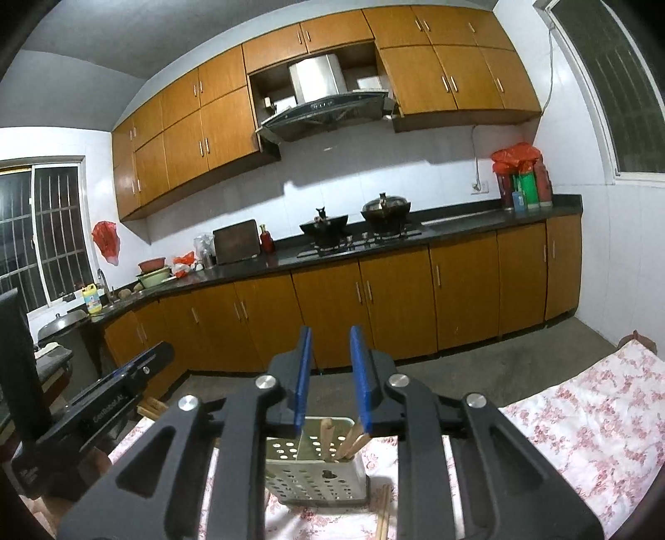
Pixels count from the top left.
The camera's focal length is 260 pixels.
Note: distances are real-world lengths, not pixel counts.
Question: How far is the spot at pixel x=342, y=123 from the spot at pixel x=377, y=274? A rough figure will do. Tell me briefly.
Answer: That's roughly 1.1 m.

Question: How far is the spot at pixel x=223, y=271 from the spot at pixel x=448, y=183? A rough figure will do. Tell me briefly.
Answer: That's roughly 1.7 m.

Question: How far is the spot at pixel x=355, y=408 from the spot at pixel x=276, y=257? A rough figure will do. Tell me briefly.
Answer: That's roughly 1.0 m.

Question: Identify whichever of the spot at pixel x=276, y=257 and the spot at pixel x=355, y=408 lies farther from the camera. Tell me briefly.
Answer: That's the spot at pixel x=276, y=257.

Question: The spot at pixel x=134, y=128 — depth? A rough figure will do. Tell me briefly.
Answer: The spot at pixel x=134, y=128 sits about 1.5 m away.

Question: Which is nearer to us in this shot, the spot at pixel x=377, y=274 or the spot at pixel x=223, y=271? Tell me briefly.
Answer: the spot at pixel x=377, y=274

